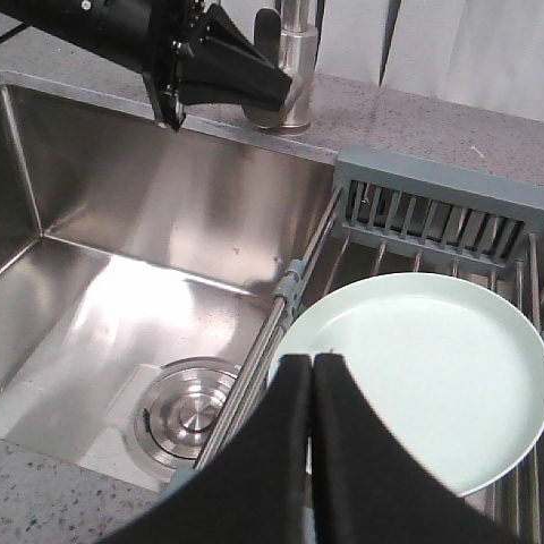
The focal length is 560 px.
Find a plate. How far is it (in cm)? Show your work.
Position in the image: (447, 362)
Endpoints: (324, 298), (540, 434)
Apparent span = √((540 - 324)² + (434 - 298)²) = 255 px
True span ≈ 17.8 cm
Depth = focal length · true span / apparent span = 560 · 17.8 / 255 = 39.1 cm
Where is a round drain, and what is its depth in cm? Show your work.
Position in the image: (177, 410)
Endpoints: (154, 459), (203, 358)
Apparent span = √((203 - 154)² + (459 - 358)²) = 112 px
True span ≈ 11.2 cm
Depth = focal length · true span / apparent span = 560 · 11.2 / 112 = 56.0 cm
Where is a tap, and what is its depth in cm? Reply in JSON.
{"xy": [286, 39], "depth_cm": 48.9}
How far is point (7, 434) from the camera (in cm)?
50.0
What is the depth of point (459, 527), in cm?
6.1
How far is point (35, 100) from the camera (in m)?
0.576
